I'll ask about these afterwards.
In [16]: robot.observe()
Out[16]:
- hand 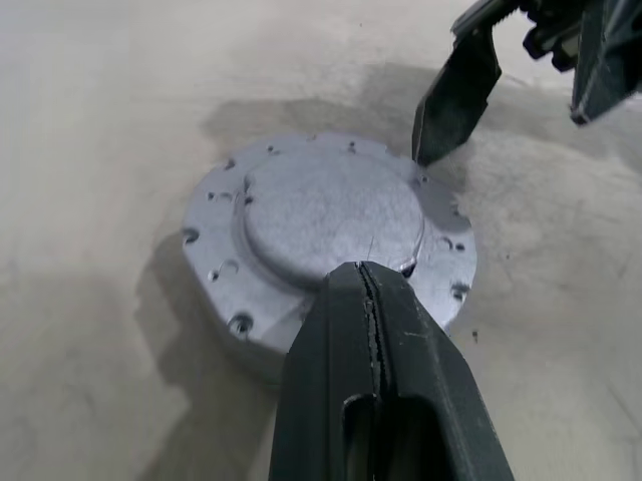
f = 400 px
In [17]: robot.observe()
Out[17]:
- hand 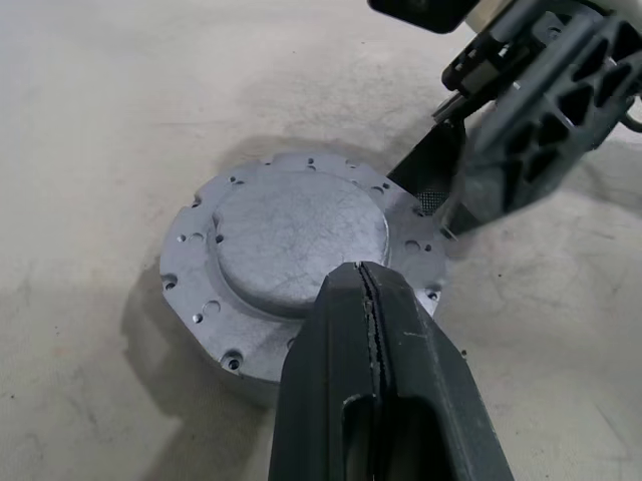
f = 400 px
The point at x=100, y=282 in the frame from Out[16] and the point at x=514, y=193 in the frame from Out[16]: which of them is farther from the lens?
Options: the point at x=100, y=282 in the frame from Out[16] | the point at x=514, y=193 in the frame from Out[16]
the point at x=514, y=193 in the frame from Out[16]
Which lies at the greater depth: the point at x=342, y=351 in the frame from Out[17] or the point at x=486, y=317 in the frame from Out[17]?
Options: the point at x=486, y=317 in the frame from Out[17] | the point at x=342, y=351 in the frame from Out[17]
the point at x=486, y=317 in the frame from Out[17]
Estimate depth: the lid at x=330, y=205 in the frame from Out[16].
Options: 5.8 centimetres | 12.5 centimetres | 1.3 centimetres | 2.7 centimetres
12.5 centimetres
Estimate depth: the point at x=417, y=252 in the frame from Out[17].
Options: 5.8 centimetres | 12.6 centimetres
12.6 centimetres
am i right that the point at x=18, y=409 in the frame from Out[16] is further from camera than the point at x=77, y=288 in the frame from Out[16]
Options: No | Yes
No
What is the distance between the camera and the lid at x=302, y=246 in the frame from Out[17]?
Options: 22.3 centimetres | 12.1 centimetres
12.1 centimetres
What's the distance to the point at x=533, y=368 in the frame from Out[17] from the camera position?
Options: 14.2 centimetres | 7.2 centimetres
14.2 centimetres
